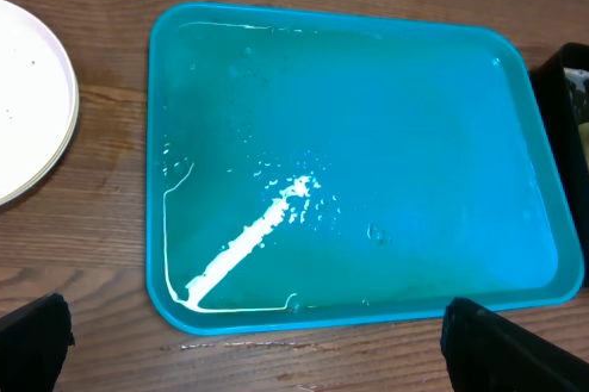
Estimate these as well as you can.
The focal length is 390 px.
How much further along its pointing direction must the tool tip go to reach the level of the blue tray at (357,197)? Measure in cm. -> 24.5 cm
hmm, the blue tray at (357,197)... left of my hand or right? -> right
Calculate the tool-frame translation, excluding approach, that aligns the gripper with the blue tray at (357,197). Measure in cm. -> right: 9.3 cm / down: 10.2 cm
